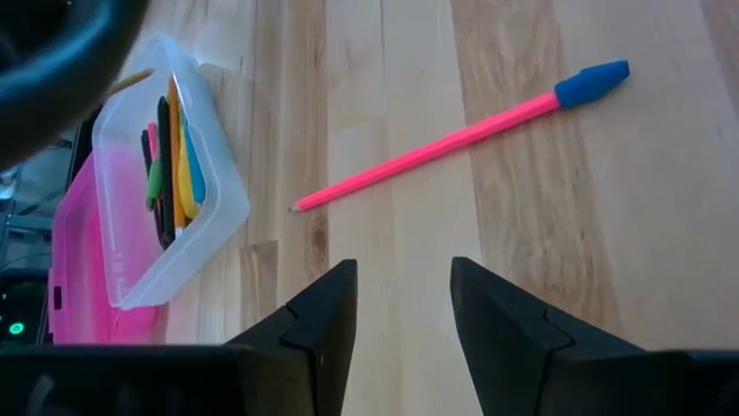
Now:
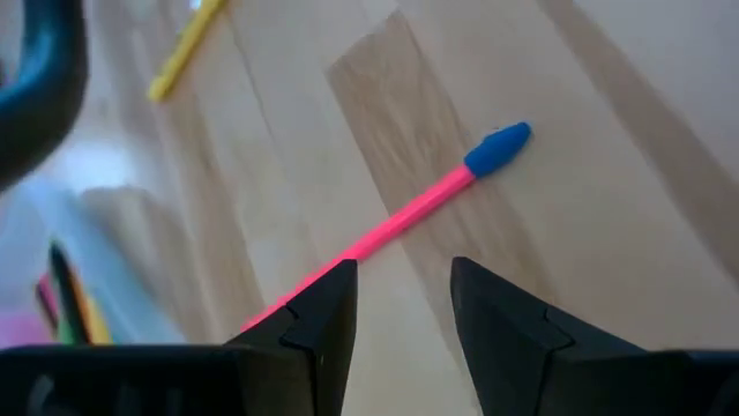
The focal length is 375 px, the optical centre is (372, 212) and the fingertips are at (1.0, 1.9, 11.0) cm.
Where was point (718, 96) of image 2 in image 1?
out of view
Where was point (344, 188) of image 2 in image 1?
[432, 98]
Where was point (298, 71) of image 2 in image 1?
out of view
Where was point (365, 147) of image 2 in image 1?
[464, 65]
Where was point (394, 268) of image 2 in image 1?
[454, 175]
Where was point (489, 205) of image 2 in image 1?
[563, 134]
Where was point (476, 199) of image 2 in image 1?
[553, 127]
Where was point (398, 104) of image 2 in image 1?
[509, 33]
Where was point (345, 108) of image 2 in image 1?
[458, 28]
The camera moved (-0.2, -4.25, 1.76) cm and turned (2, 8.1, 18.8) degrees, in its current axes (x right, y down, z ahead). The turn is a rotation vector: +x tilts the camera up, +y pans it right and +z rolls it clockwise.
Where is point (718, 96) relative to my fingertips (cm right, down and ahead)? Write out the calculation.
Match in image 1: out of view, so can't triangulate
Depth by eye ≈ 11.0 cm
Right of the camera ≈ 10.3 cm
Down from the camera ≈ -3.4 cm
From the fingertips = (right, down, depth) - fingertips = (10.3, -3.4, 11.0) - (1.0, 1.9, 11.0) = (9.3, -5.3, 0.0) cm
Between the fingers? no
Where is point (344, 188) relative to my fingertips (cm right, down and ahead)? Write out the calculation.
Match in image 1: (432, 98)
Lens distortion: small
Without the rotation = (432, 98) rotated by (-2, -8.1, -18.8) degrees = (342, 108)
Shift in y = 108 - 188 = -80 px
Pixels from centre = 108 - 212 = -104 px
Depth = (focal length × move down - pixels from centre × move ahead) / shift = (375 × (-4.25) - (-104) × 1.76) / (-80) = (-1593.75 - (-183.04)) / (-80) = -1410.71 / (-80) = 17.6 cm
Right of the camera = (x - centre x) × depth / focal length = (344 - 372) × 17.6 / 375 = -1.3 cm
Down from the camera = (y - centre y) × depth / focal length = (188 - 212) × 17.6 / 375 = -1.1 cm
From the fingertips = (right, down, depth) - fingertips = (-1.3, -1.1, 17.6) - (1.0, 1.9, 11.0) = (-2.3, -3.0, 6.6) cm
Between the fingers? no
